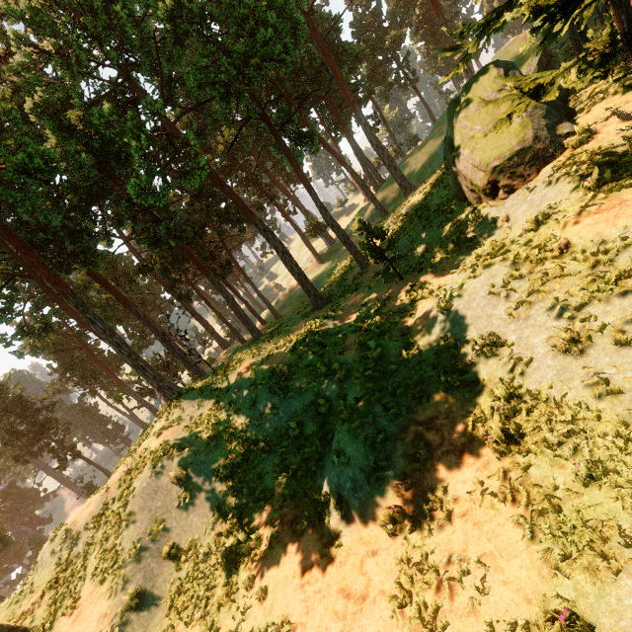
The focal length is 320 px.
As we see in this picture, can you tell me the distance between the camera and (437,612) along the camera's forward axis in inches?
201

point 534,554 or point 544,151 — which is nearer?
point 534,554

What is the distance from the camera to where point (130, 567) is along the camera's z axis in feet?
36.8

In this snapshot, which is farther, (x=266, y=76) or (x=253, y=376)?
(x=266, y=76)

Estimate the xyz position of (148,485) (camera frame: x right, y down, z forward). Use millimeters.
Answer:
(-7089, 7172, 13383)

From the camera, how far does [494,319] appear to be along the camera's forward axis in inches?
316

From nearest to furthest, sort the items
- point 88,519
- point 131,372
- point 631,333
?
1. point 631,333
2. point 88,519
3. point 131,372

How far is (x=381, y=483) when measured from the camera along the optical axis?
25.0 feet

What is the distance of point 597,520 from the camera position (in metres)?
4.46

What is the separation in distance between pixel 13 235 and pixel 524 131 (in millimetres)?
21837

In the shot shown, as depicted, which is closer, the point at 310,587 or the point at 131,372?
the point at 310,587

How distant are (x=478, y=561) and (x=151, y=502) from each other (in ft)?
41.6

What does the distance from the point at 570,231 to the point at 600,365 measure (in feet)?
11.3

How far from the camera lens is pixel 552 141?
9.89 meters

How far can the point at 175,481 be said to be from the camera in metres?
12.9

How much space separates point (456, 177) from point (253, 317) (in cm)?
6821

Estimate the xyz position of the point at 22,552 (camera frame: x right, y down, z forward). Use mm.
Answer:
(-51017, 41071, 54875)

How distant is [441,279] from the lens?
40.0ft

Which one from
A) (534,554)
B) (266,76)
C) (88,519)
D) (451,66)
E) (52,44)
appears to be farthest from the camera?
(451,66)

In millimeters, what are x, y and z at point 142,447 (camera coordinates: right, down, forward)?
(-8775, 6675, 16000)

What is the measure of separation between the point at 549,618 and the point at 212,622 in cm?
868

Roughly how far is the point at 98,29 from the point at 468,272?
19.2 m

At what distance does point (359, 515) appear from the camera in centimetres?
753
